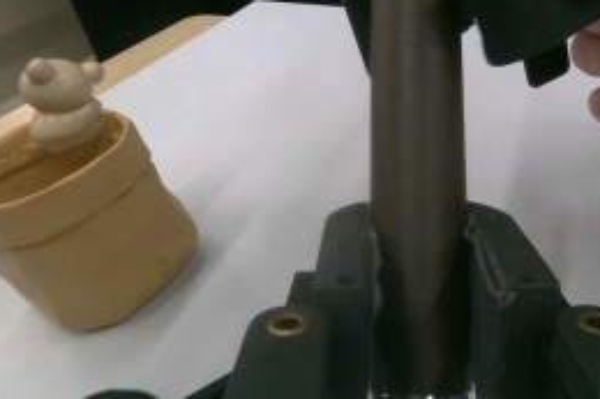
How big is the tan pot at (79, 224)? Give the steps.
Physical span ≈ 9.5 cm
Opposite edges: (9, 134), (150, 296)
Span in pixels = √((150 − 9)² + (296 − 134)²) = 215 px
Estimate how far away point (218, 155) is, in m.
0.338
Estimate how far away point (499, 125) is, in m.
0.341
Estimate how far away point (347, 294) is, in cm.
6.9
